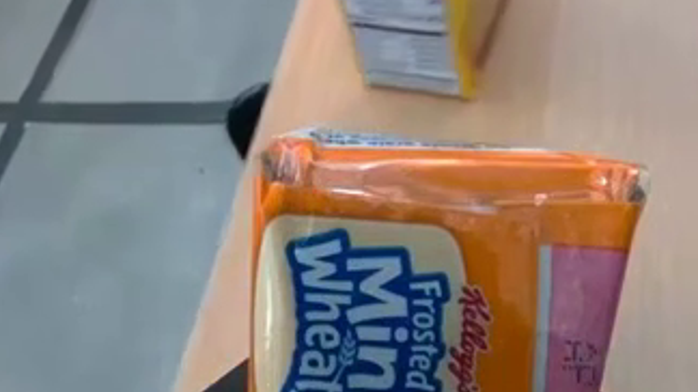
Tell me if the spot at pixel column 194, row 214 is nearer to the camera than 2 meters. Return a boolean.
True
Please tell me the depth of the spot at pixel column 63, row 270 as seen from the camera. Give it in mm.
1535 millimeters.
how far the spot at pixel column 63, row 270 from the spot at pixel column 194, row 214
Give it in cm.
32.6 centimeters.
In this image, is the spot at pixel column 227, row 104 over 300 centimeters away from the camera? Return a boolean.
False
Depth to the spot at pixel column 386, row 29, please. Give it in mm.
235 millimeters.
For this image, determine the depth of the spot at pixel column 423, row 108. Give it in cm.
25.7 centimeters.
